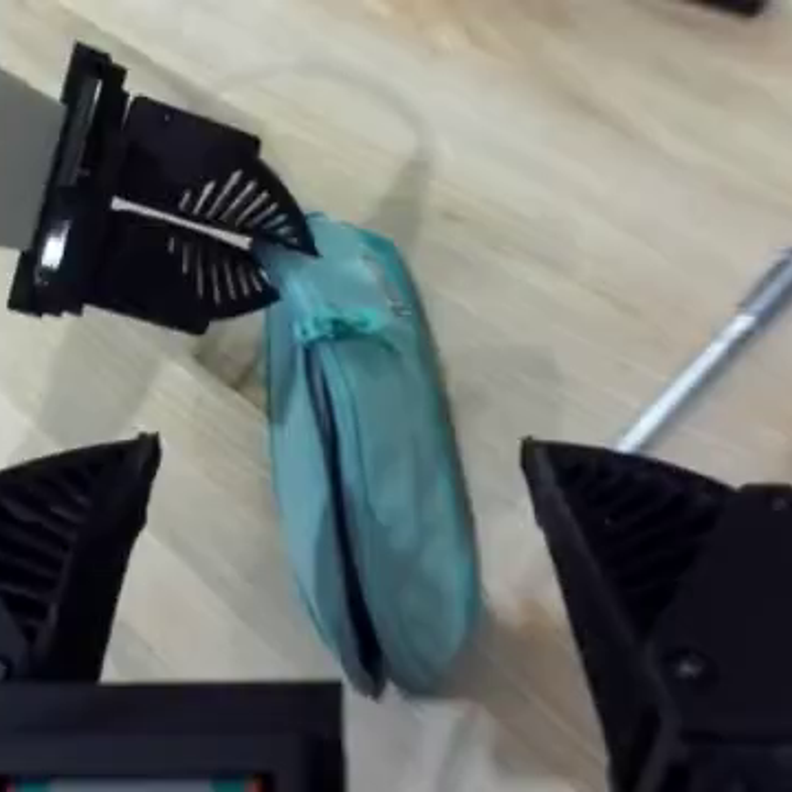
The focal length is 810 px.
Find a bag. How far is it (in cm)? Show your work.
Position in the image: (364, 458)
Endpoints: (310, 216), (414, 691)
Size in the image = sqrt((414 - 310)^2 + (691 - 216)^2) = 486 px
Physical size ≈ 22.3 cm
Depth = focal length * physical size / size in the image = 810 * 22.3 / 486 = 37.2 cm
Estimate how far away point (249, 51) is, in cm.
50.5
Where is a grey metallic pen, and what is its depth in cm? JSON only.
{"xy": [779, 284], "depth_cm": 36.5}
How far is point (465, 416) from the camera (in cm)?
40.7
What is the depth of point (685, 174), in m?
0.398
